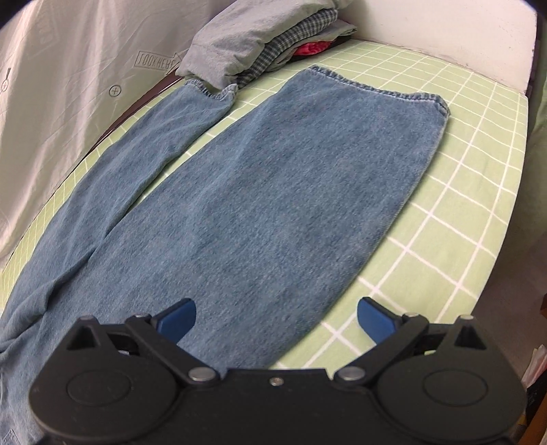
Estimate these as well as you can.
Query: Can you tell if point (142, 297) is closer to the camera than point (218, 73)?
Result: yes
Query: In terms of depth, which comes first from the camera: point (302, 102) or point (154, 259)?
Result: point (154, 259)
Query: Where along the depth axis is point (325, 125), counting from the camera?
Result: 239 mm
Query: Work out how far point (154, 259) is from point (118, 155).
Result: 265 mm
